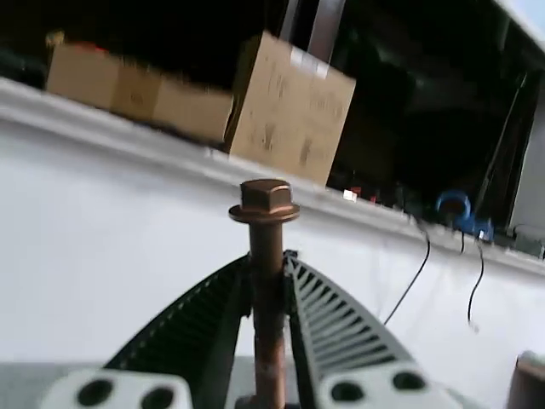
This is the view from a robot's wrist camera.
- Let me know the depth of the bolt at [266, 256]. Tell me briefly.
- About 12.1cm.
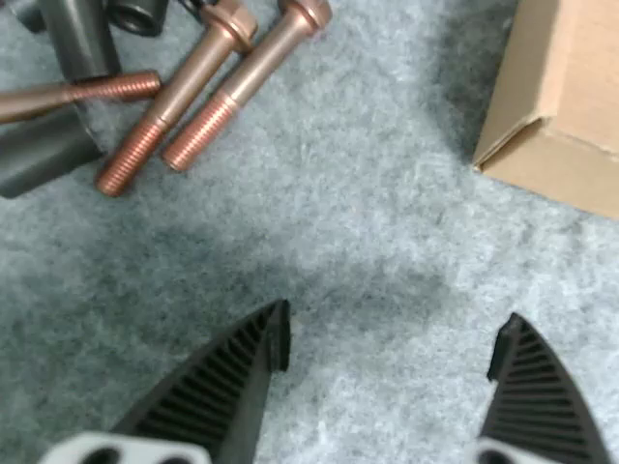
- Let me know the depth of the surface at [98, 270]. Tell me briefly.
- About 13.2cm.
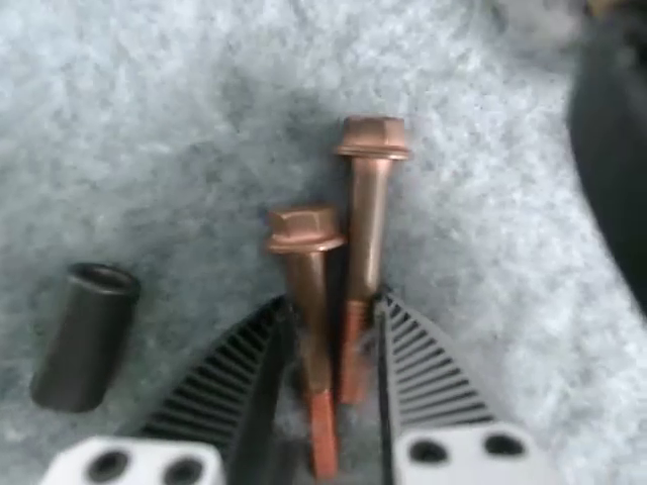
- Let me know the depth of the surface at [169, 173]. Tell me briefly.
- About 11.0cm.
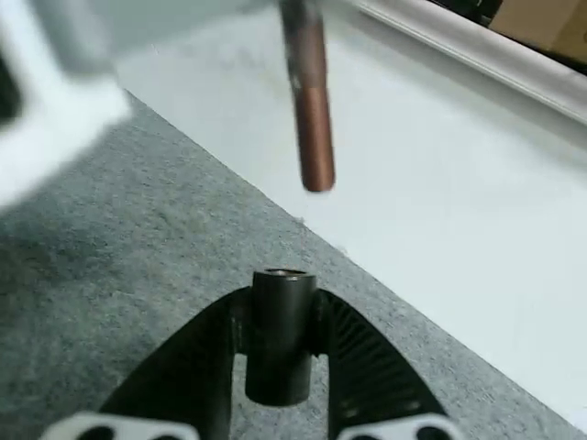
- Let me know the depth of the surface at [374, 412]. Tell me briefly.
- About 8.0cm.
